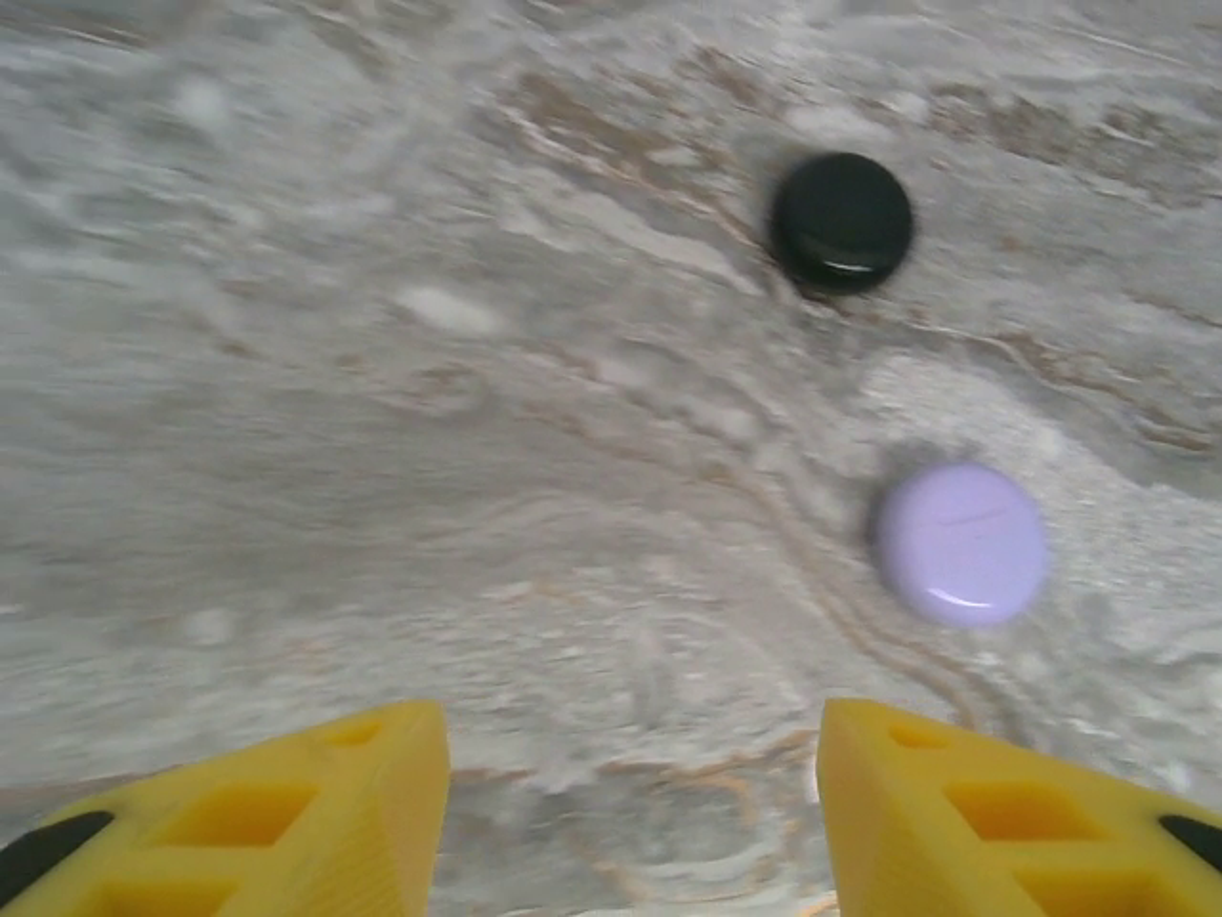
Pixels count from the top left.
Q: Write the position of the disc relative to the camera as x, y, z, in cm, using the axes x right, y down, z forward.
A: (10.3, 2.5, 21.7)
